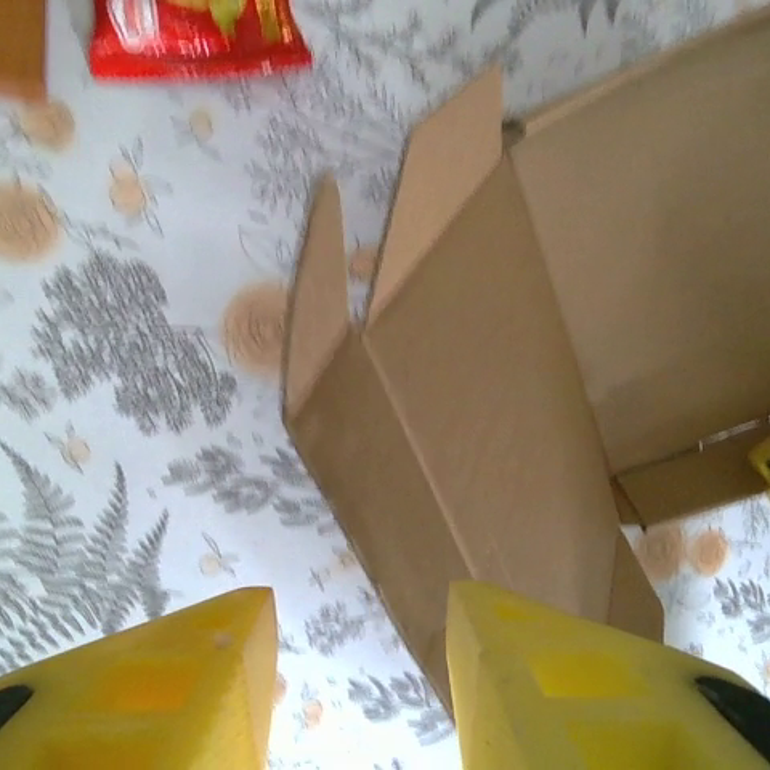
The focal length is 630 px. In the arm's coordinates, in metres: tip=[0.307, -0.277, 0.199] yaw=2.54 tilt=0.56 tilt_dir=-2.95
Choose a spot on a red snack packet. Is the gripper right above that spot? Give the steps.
Red snack packet: at (145, 39)
Where the gripper would land: (184, 444)
Gap right in the image ≈ -0.012 m
Gap up in the image ≈ 0.157 m
Image right, in the arm's axes = (cos(yaw), sin(yaw)) = (cos(2.54), sin(2.54)) = (-0.824, 0.566)
Image up, in the arm's axes = (-sin(yaw), cos(yaw)) = (-0.566, -0.824)
Move = gap right · image right + gap up · image up = -0.012 · (-0.824, 0.566) + 0.157 · (-0.566, -0.824) = (-0.079, -0.136) m
Goal = tip + move = (0.307, -0.277) + (-0.079, -0.136) = (0.228, -0.413) m
Length of the move = √((-0.079)² + (-0.136)²) = 0.157 m
Lined up (within 0.02 m)? 0.157 ≥ 0.02, so no
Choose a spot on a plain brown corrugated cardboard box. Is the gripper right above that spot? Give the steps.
Plain brown corrugated cardboard box: at (615, 287)
Where the gripper would land: (184, 444)
Gap right in the image ≈ 0.204 m
Gap up in the image ≈ 0.067 m
Image right, in the arm's axes = (cos(yaw), sin(yaw)) = (cos(2.54), sin(2.54)) = (-0.824, 0.566)
Image up, in the arm's axes = (-sin(yaw), cos(yaw)) = (-0.566, -0.824)
Move = gap right · image right + gap up · image up = 0.204 · (-0.824, 0.566) + 0.067 · (-0.566, -0.824) = (-0.206, 0.060) m
Goal = tip + move = (0.307, -0.277) + (-0.206, 0.060) = (0.101, -0.217) m
Length of the move = √((-0.206)² + 0.060²) = 0.215 m
Lined up (within 0.02 m)? 0.215 ≥ 0.02, so no
